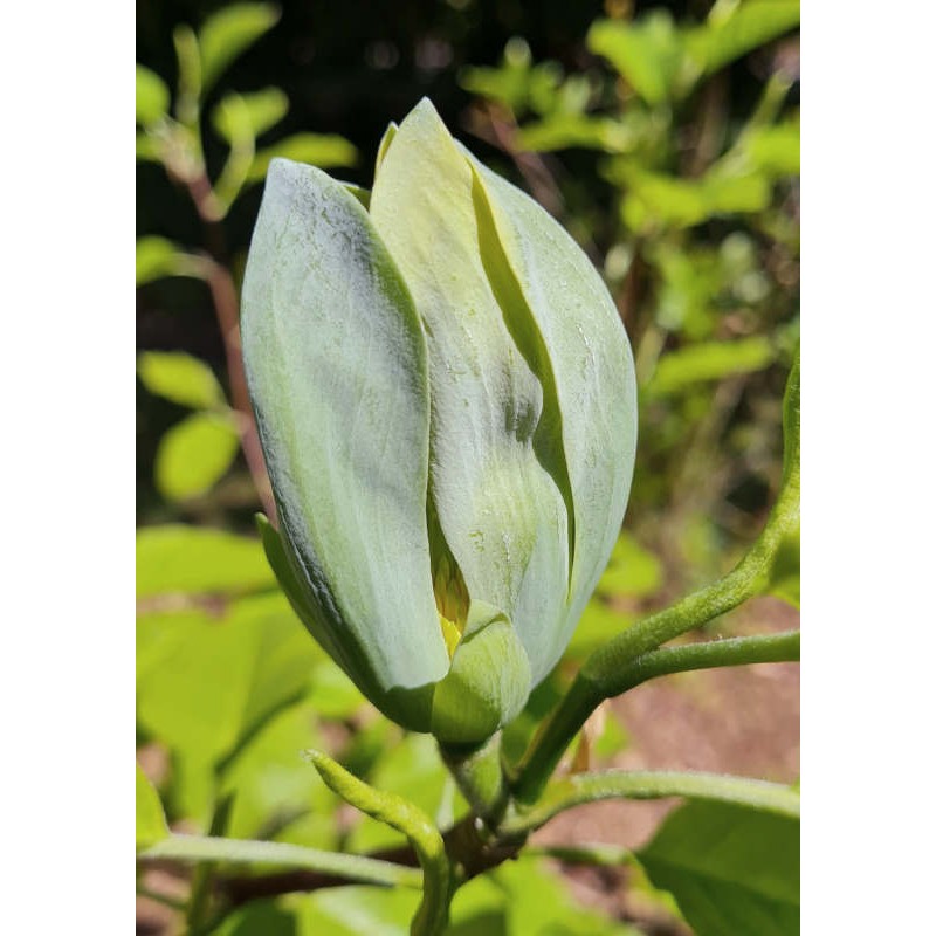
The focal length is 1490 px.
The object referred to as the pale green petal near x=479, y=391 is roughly 6.0 centimeters long.
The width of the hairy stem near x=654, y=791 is 0.3 centimeters.
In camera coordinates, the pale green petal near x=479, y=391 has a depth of 15.4 centimeters.
